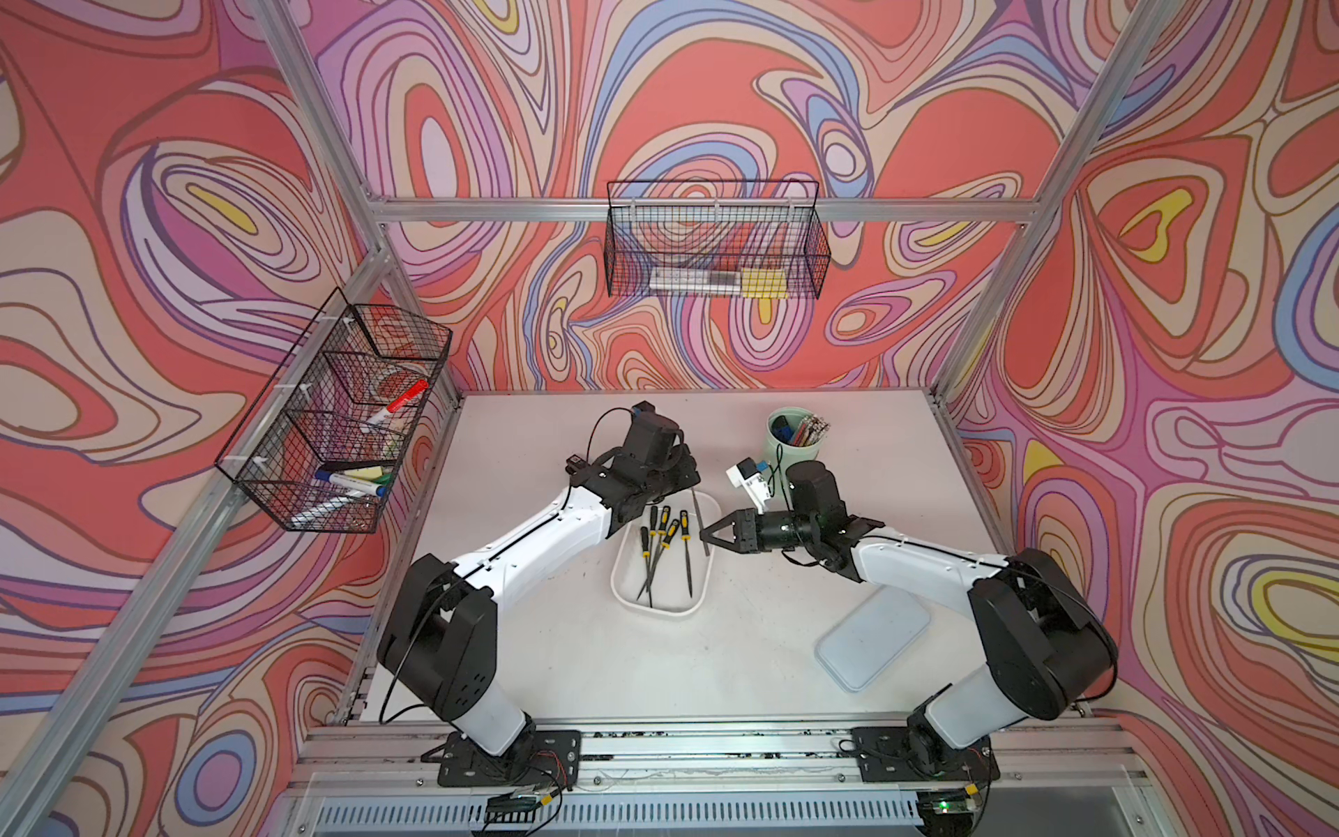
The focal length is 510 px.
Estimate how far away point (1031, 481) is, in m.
0.962
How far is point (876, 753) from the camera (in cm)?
74.0
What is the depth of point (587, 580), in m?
0.933
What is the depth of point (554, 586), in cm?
93.2
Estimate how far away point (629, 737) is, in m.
0.785
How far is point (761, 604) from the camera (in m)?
0.903
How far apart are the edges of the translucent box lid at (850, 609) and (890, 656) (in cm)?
9.2
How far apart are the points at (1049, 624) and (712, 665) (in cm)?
50.1
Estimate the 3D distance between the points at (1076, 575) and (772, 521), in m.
0.538
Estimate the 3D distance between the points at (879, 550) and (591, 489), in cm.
35.5
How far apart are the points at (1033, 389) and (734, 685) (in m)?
0.764
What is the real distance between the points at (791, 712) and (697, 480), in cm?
39.1
